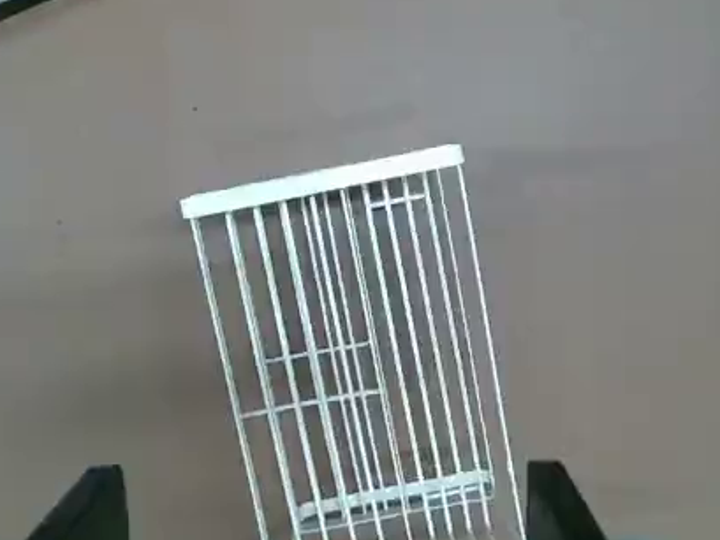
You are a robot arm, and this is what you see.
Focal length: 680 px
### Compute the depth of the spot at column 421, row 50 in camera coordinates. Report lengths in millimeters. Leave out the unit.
573

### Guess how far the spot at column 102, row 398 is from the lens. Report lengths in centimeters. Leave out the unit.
62.1

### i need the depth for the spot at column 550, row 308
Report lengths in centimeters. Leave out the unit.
60.7

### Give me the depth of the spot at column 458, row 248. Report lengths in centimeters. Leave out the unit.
60.0

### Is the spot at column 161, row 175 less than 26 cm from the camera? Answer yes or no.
no

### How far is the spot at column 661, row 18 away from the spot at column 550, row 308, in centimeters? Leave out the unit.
26.9

